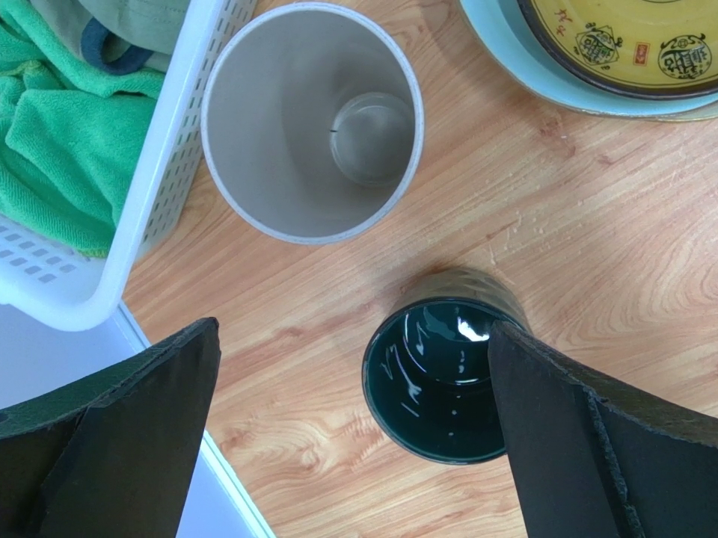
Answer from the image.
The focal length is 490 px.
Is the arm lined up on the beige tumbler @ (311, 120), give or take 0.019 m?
no
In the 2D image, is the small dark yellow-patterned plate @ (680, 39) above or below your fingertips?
above
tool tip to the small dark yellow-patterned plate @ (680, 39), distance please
about 0.220 m
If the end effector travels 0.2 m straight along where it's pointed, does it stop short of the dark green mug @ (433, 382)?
no
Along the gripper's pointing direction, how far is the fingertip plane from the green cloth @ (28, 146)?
about 0.152 m
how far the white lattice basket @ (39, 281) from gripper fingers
about 0.217 m
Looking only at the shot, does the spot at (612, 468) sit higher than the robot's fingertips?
no
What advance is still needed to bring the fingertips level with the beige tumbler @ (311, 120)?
about 0.164 m
